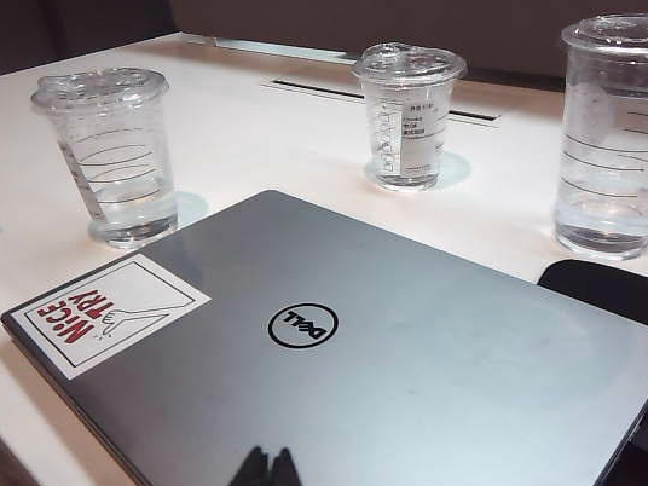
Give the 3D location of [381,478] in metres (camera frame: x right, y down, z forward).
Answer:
(0.023, 0.095, 0.220)

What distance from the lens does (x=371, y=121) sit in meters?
0.481

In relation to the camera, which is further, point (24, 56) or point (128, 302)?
point (24, 56)

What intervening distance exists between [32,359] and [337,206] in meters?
0.263

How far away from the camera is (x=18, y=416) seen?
294mm

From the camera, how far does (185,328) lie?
1.026 feet

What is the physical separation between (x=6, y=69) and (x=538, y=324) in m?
1.077

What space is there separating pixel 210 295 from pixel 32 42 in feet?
3.112

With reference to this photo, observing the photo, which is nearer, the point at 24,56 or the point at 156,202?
the point at 156,202

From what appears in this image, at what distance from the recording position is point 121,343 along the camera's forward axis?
30.4 cm

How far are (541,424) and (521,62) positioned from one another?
0.605 meters

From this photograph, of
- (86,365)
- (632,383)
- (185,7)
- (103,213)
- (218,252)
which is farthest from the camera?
(185,7)

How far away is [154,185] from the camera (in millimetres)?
422

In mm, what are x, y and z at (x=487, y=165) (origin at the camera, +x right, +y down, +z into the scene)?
(159, -76, 536)

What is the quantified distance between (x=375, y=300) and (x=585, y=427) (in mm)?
128

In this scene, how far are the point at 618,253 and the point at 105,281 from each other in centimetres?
34.5

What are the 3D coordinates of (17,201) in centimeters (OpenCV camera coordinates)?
(-29.6, -4.0, 53.6)

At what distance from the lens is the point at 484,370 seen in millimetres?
267

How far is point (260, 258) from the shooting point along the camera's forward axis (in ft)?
1.224

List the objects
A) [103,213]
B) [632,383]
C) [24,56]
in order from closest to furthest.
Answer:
[632,383]
[103,213]
[24,56]

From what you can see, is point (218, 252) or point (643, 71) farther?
point (218, 252)

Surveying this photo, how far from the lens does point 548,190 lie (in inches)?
18.98

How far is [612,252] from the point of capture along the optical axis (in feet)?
1.242
